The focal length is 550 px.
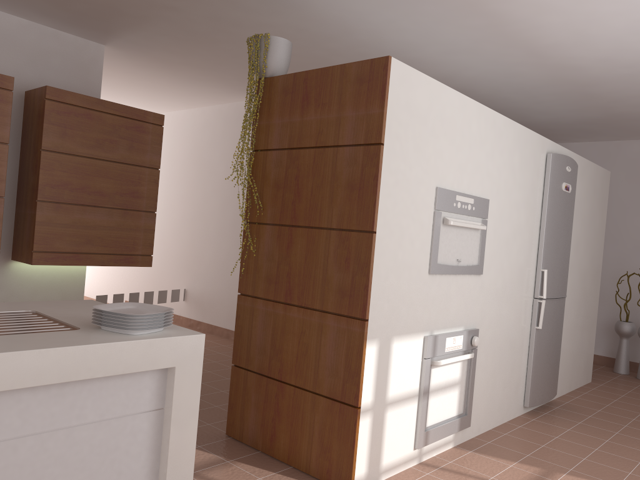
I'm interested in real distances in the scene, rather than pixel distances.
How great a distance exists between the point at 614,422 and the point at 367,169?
2.91 metres

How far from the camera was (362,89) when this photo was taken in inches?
102

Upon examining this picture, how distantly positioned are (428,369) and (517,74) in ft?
8.10

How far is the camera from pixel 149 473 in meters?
1.80

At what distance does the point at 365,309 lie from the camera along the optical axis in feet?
8.23

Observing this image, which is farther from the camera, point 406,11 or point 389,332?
point 406,11

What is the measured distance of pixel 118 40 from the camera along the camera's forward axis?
4.18 meters

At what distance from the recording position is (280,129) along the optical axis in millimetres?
2942

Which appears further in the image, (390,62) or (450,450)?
(450,450)

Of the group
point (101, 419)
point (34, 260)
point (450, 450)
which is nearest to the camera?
point (101, 419)

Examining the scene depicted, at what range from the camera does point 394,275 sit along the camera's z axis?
8.71 ft

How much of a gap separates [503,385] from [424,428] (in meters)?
1.04

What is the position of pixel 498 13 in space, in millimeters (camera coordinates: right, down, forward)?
(1006, -1277, 3123)

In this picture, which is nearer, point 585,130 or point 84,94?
point 84,94

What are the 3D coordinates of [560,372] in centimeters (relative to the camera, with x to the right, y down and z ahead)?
(198, 109, 457)

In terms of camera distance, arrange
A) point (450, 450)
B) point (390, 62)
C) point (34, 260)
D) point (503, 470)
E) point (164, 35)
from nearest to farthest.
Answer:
point (390, 62) → point (503, 470) → point (450, 450) → point (34, 260) → point (164, 35)

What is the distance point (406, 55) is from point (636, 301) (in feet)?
13.0

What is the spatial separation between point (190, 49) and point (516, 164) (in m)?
2.56

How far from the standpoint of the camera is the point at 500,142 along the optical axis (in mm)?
3413

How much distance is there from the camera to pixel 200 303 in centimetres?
614

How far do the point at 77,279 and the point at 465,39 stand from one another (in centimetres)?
333

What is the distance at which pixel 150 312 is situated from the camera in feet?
6.18

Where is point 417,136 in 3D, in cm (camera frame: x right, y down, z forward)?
(48, -51, 272)
